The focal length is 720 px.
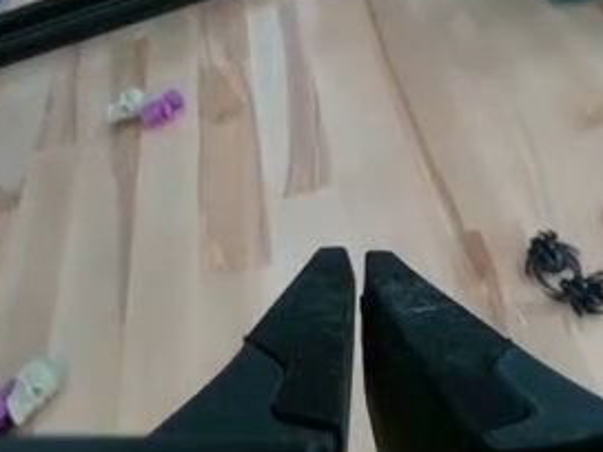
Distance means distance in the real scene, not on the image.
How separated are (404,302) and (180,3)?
1.960ft

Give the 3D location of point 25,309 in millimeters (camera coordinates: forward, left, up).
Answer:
(429, 164, -49)

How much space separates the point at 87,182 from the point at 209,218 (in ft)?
0.37

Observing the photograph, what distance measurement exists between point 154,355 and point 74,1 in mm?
425

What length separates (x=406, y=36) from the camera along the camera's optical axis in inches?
19.97

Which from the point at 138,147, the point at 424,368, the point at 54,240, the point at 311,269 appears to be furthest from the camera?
the point at 138,147

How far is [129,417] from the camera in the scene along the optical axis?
14.06 inches

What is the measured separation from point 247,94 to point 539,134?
210 mm

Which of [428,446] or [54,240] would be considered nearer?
[428,446]

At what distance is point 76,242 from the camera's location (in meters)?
0.46

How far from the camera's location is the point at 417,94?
1.506ft

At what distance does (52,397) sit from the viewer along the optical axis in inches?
14.89

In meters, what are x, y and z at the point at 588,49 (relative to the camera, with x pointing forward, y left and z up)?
(0.442, -0.179, 0.110)

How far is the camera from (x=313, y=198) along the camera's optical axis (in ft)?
1.39

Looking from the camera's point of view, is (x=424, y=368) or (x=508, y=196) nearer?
(x=424, y=368)

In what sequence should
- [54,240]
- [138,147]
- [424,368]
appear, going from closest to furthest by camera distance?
[424,368]
[54,240]
[138,147]

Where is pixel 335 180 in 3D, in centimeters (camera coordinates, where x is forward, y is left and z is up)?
(42.9, -2.0, 2.8)

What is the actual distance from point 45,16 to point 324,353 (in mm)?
681

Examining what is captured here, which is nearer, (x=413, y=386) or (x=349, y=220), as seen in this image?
(x=413, y=386)

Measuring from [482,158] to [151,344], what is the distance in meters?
0.21

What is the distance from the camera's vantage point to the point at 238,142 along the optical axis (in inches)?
18.85

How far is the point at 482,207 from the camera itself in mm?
382

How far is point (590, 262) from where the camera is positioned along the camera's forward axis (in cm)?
34.0
